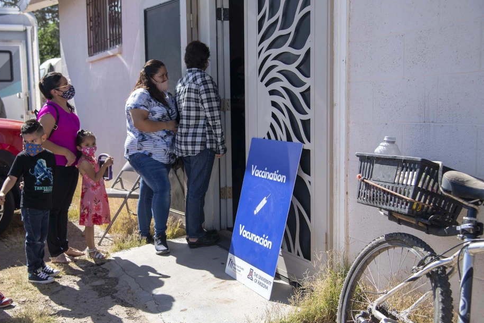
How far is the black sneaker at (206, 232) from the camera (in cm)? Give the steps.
Opposite edges: (185, 236), (218, 233)
Actual span parallel to the image plane ~ 33.7 cm
Span in pixels = sqrt((218 - 185)**2 + (236 - 233)**2) = 33 px
Focal length ~ 510 px
Distance from the camera = focal length * actual span / span in pixels = 510 * 33.7 / 33 = 520.8 cm
